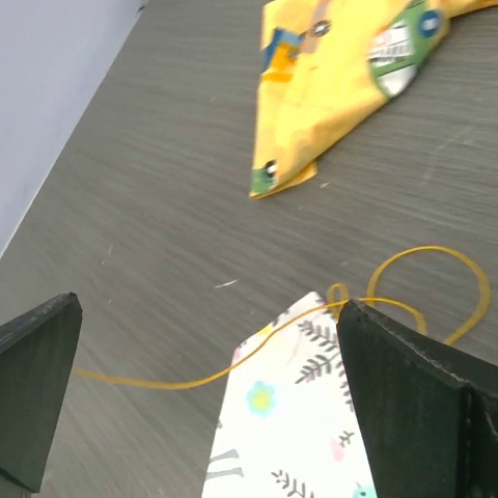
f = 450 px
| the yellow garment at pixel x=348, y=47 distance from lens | 15.8 inches |
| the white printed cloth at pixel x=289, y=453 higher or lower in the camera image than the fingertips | Lower |
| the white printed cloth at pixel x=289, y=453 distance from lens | 12.6 inches |
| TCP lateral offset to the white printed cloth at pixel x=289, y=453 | Right: 2.2 inches |
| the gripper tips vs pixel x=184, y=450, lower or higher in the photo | Higher |
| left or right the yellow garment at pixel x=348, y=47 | Right |
